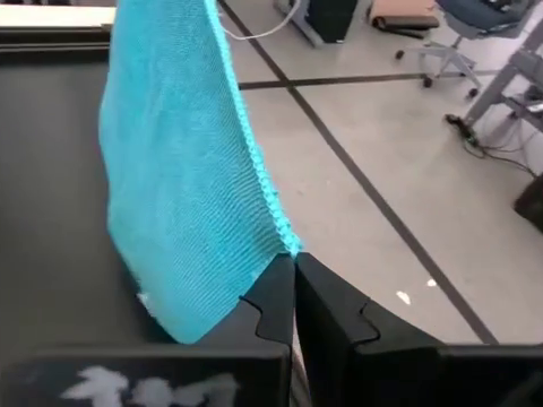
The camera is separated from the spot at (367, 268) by 1.52 meters.
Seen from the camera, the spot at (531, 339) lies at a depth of 1.51 meters.
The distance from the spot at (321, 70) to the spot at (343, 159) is 0.89 meters.
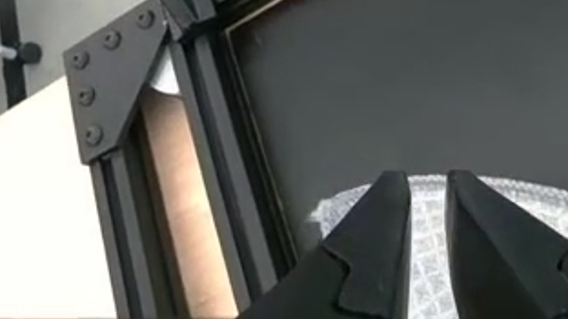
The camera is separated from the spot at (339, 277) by 0.07 meters.
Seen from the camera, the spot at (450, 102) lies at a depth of 0.22 meters.
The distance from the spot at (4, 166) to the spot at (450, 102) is 0.23 meters.
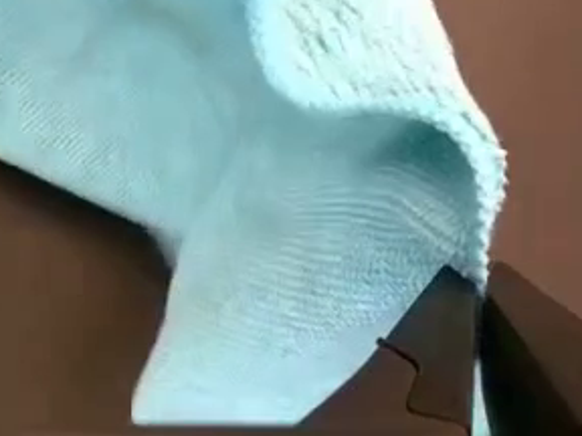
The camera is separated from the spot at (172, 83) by 0.24 meters.
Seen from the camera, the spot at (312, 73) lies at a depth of 0.12 meters.
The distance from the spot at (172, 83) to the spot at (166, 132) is 0.02 meters.
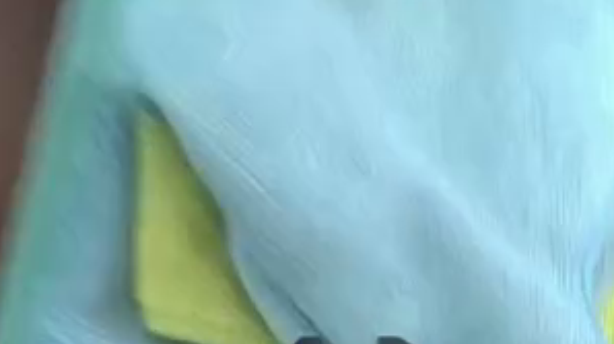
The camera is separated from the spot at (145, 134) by 0.15 meters.
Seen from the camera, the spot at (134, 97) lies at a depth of 0.15 meters.
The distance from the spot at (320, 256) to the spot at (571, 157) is 0.07 meters.
